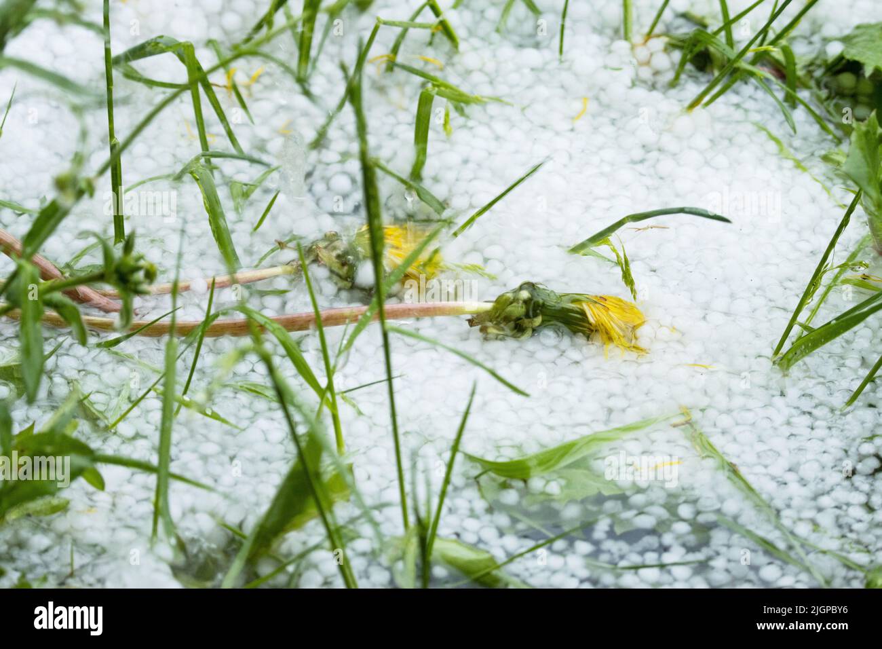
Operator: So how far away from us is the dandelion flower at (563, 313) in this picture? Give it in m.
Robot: 0.349 m.
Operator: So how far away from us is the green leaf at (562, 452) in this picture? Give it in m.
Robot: 0.320 m.
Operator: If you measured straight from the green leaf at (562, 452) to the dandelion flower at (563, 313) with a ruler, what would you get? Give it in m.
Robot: 0.044 m.
